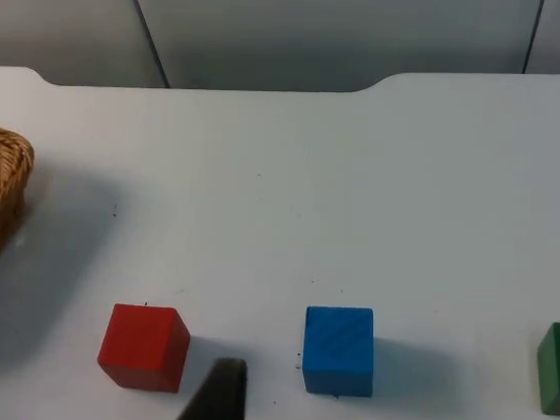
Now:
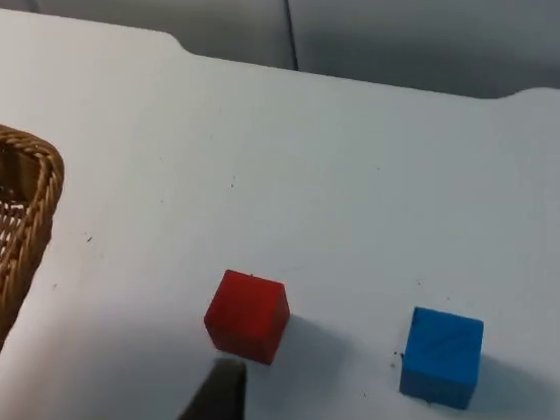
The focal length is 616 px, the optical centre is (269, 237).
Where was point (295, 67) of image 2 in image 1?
[166, 85]
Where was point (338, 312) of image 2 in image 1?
[238, 325]
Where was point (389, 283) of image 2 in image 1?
[283, 286]
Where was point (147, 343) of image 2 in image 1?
[46, 394]
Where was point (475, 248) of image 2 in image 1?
[359, 237]
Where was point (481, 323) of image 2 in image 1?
[370, 310]
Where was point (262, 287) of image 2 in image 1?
[154, 315]
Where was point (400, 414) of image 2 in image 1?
[310, 414]
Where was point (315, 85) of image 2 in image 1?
[184, 100]
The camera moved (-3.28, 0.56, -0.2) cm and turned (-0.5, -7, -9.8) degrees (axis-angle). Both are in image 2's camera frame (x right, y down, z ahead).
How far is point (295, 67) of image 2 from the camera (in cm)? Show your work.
Same point in image 1: (166, 85)
Lens distortion: small
With the camera's turn undone = (166, 85) rotated by (0.5, 7, 9.8) degrees = (269, 72)
Shift in x = 269 − 295 = -26 px
Pixels from centre = 269 − 269 = 0 px
Depth = (focal length × move right − pixels from centre × move ahead) / shift = (616 × (-3.28) − 0 × (-0.2)) / (-26) = (-2020.48 − 0) / (-26) = -2020.48 / (-26) = 77.7 cm
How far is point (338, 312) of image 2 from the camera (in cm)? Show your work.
Same point in image 1: (238, 325)
Lens distortion: small
With the camera's turn undone = (238, 325) rotated by (0.5, 7, 9.8) degrees = (299, 319)
Shift in x = 299 − 338 = -39 px
Pixels from centre = 299 − 269 = 30 px
Depth = (focal length × move right − pixels from centre × move ahead) / shift = (616 × (-3.28) − 30 × (-0.2)) / (-39) = (-2020.48 − (-6)) / (-39) = -2014.48 / (-39) = 51.7 cm
